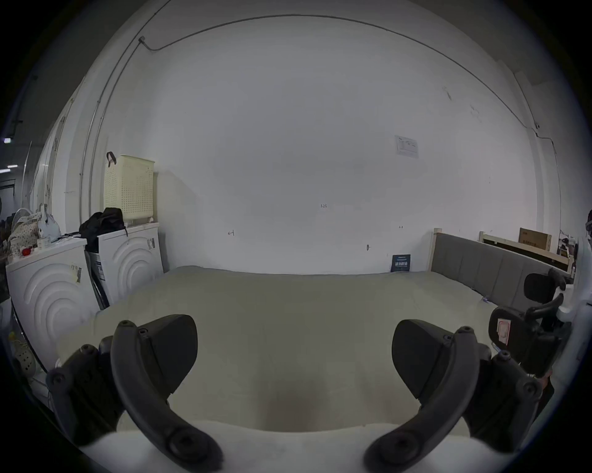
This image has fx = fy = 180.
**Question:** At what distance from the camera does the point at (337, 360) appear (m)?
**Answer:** 0.427 m

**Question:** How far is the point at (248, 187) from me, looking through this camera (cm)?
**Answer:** 111.5 cm

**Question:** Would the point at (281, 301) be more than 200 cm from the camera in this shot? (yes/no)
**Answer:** no

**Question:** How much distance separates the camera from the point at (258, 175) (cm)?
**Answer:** 110.2 cm

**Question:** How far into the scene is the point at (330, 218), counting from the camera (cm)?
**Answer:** 114.8 cm

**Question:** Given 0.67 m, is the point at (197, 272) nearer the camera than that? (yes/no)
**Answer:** no

